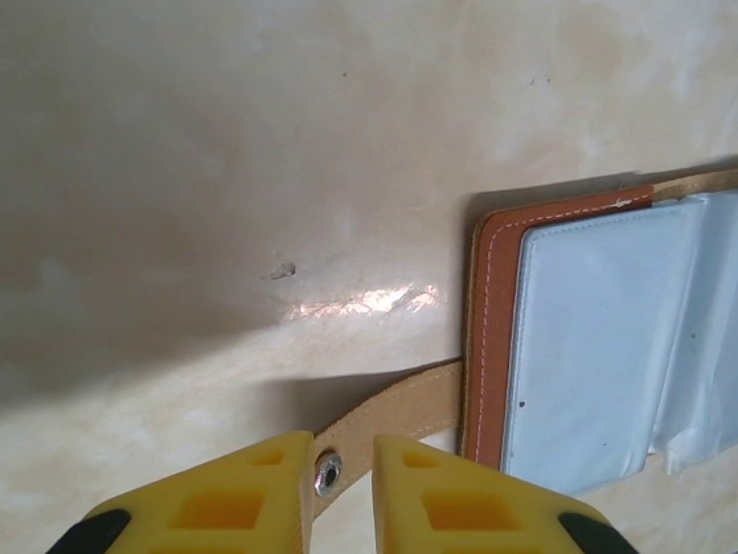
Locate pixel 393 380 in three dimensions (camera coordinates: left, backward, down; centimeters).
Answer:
(-0.6, -13.6, 2.7)

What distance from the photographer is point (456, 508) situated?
7.3 centimetres

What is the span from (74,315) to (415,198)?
0.075 m

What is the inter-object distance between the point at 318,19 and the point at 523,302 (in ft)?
0.268

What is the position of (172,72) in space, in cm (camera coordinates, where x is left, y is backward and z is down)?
(3.5, -8.9, -3.6)

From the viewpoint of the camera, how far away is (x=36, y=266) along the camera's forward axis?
0.091 m

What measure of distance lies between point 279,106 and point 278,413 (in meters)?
0.070

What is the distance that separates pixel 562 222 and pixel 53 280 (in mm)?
115

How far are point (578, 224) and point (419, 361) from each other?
0.173 feet

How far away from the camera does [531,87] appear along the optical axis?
12.2cm

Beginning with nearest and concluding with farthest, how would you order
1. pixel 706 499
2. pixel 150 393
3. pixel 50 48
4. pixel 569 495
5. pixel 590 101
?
1. pixel 50 48
2. pixel 150 393
3. pixel 590 101
4. pixel 569 495
5. pixel 706 499

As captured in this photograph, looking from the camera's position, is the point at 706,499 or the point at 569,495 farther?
the point at 706,499

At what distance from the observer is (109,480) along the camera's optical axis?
0.366 ft

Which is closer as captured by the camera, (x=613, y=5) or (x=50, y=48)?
(x=50, y=48)

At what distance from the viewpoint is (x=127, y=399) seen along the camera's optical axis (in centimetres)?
10.7

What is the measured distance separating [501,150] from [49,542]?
13.6 cm

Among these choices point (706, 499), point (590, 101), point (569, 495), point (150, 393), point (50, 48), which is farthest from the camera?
point (706, 499)

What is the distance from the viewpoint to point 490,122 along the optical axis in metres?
0.121

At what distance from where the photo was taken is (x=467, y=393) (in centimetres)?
14.1

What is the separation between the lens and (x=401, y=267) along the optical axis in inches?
4.90

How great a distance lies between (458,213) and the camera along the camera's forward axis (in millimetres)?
126

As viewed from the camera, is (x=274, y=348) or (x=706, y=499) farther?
(x=706, y=499)

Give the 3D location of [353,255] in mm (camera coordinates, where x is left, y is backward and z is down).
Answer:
(4, -118, -5)
